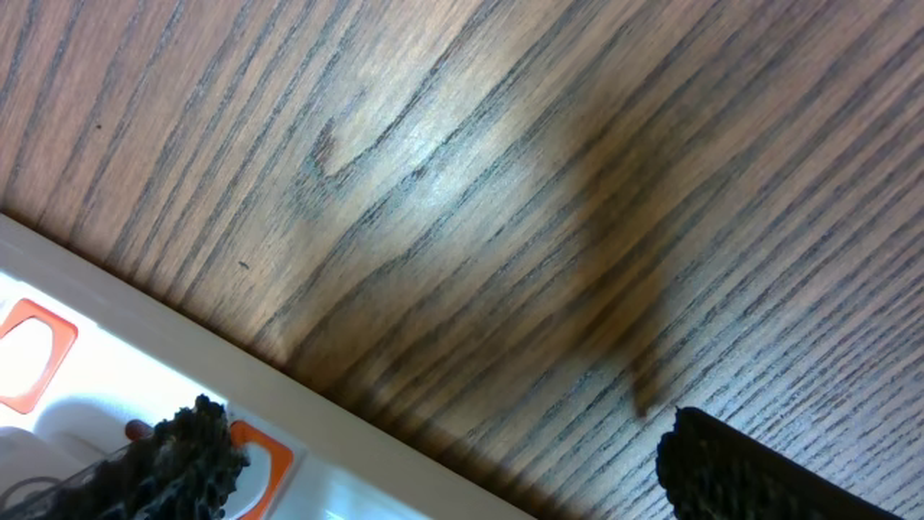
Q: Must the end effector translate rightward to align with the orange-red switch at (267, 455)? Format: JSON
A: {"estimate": false}
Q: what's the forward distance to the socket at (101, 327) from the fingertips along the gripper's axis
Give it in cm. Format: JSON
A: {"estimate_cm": 1.5}
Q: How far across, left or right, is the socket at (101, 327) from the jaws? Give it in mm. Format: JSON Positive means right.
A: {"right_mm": -79}
